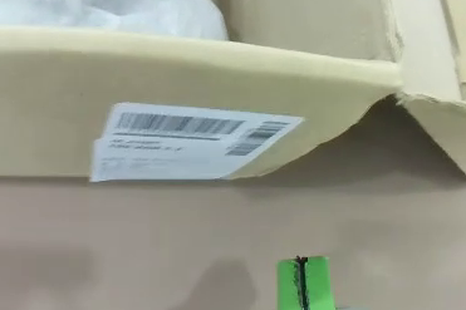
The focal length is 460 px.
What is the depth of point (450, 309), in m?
0.250
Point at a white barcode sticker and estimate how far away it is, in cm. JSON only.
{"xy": [150, 141], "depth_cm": 12.5}
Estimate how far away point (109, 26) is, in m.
0.132
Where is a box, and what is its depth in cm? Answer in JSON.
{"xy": [353, 4], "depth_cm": 12.2}
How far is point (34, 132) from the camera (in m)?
0.113
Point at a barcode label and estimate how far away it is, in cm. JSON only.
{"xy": [131, 122], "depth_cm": 11.0}
